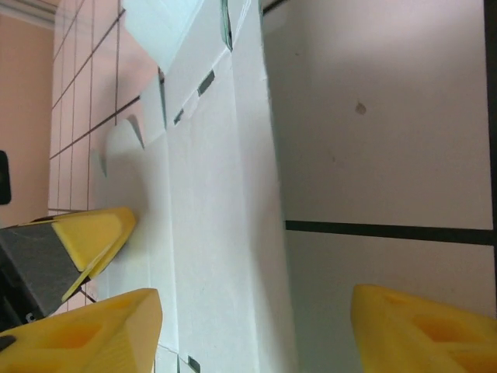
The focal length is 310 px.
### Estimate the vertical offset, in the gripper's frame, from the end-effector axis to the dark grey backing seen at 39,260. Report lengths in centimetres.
5.3 cm down

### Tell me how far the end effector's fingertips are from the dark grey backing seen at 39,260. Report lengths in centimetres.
16.7 cm

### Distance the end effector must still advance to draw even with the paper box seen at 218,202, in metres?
0.077 m

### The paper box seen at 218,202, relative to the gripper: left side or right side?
left

